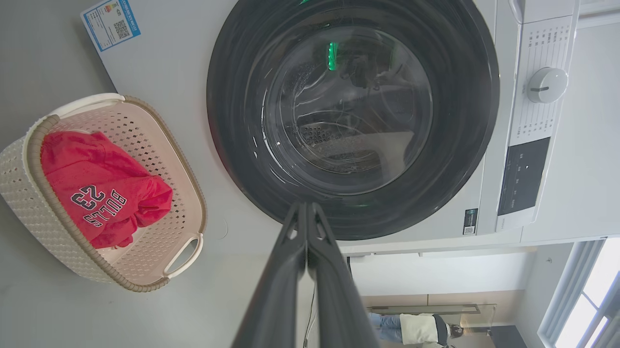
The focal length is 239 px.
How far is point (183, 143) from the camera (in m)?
0.47
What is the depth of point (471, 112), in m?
0.36
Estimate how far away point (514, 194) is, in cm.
45.2
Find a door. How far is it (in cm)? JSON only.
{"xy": [353, 116], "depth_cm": 45.4}
